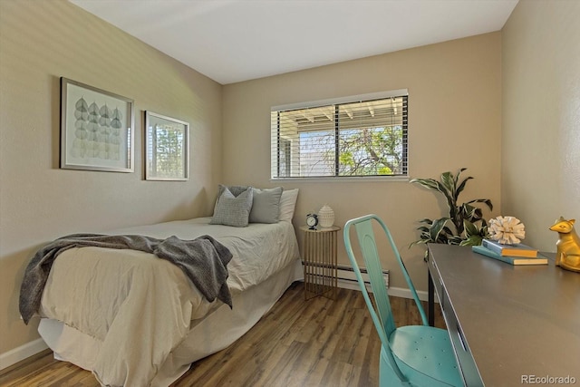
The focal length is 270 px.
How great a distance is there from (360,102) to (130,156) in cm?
233

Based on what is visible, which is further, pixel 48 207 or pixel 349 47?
pixel 349 47

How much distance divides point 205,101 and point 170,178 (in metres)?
1.10

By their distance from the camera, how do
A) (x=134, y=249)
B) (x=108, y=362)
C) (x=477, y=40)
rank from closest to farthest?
1. (x=108, y=362)
2. (x=134, y=249)
3. (x=477, y=40)

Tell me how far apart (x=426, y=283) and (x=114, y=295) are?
256cm

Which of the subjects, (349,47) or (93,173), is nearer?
(93,173)

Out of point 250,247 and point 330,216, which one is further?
point 330,216

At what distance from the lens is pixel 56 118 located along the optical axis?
1904 millimetres

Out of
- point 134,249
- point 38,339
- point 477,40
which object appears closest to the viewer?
point 134,249

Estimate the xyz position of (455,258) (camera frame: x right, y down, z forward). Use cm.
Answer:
(75, 30, 120)

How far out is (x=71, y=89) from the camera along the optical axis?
1.97m

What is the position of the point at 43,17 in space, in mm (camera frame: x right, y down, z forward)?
(-1690, -1207, 1827)

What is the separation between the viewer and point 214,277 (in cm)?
153

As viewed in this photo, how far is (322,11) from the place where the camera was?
2.06 meters

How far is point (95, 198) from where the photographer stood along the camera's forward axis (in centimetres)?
214

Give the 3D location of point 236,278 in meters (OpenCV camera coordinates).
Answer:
(-0.37, 0.60, 1.88)

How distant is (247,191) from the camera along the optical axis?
2.83 metres

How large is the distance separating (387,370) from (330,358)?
0.85 m

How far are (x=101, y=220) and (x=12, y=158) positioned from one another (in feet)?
2.28

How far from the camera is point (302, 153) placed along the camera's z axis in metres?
3.16

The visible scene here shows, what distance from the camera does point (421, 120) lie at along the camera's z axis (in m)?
2.58

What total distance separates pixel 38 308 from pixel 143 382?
100 centimetres

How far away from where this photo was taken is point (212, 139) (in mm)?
3406
